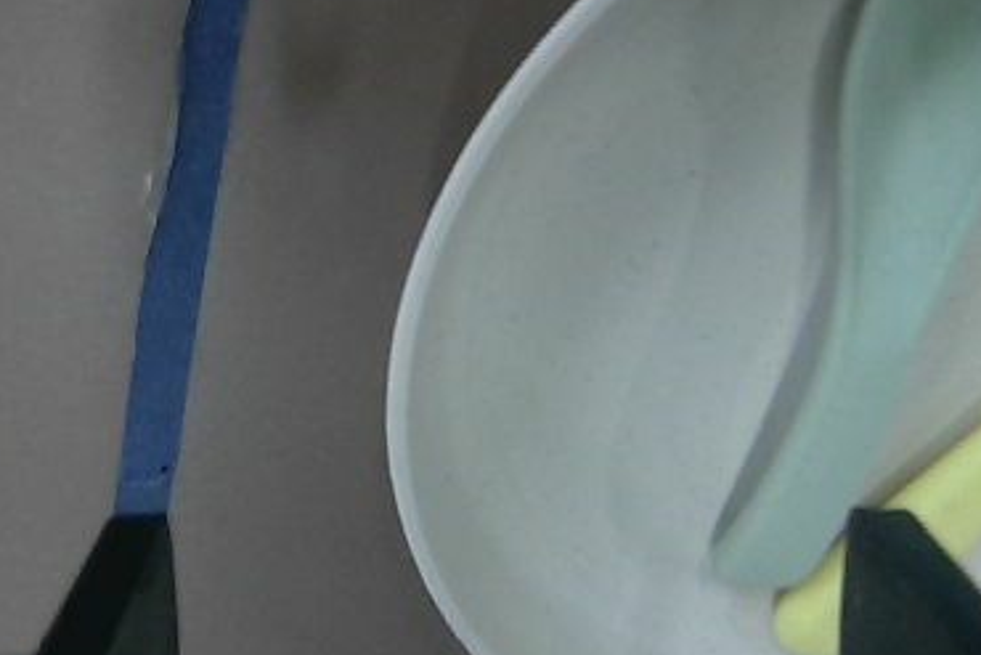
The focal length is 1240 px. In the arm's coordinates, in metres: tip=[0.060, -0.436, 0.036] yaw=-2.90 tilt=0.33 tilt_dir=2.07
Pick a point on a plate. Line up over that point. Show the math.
Plate: at (619, 266)
Where the gripper would land: (466, 324)
Offset right in the picture ≈ 0.027 m
Offset up in the picture ≈ 0.004 m
Picture right, in the arm's axes = (cos(yaw), sin(yaw)) = (cos(-2.90), sin(-2.90)) = (-0.971, -0.239)
Picture up, in the arm's axes = (-sin(yaw), cos(yaw)) = (0.239, -0.971)
Move = offset right · picture right + offset up · picture up = 0.027 · (-0.971, -0.239) + 0.004 · (0.239, -0.971) = (-0.025, -0.010) m
Target = tip + move = (0.060, -0.436) + (-0.025, -0.010) = (0.035, -0.446) m
Distance to move = √((-0.025)² + (-0.010)²) = 0.027 m
Lined up before the move (within 0.02 m)? 0.027 ≥ 0.02, so no
